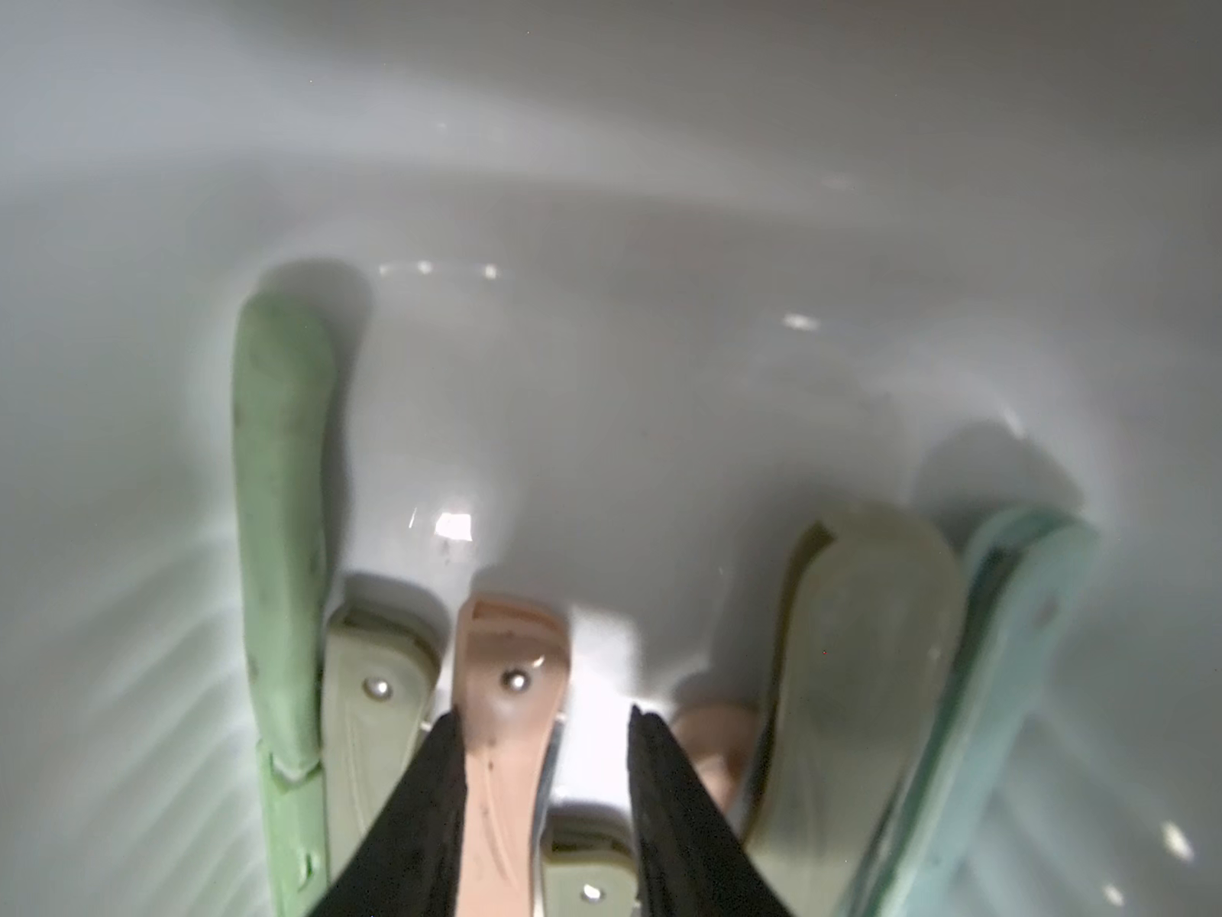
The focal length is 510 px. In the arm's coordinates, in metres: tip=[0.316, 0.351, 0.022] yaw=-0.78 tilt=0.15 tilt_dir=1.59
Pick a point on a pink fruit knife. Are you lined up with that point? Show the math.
Pink fruit knife: pixel (510, 714)
Spot straight below the gripper: (559, 730)
Error right in the image ≈ -0.009 m
Error up in the image ≈ 0.004 m
Image right, in the arm's axes = (cos(yaw), sin(yaw)) = (cos(-0.78), sin(-0.78)) = (0.711, -0.703)
Image up, in the arm's axes = (-sin(yaw), cos(yaw)) = (0.703, 0.711)
Move = error right * image right + error up * image up = -0.009 * (0.711, -0.703) + 0.004 * (0.703, 0.711) = (-0.004, 0.009) m
Target = tip + move = (0.316, 0.351) + (-0.004, 0.009) = (0.312, 0.360) m
Length of the move = sqrt((-0.004)^2 + 0.009^2) = 0.010 m
Lined up (within 0.02 m)? 0.010 < 0.02, so yes
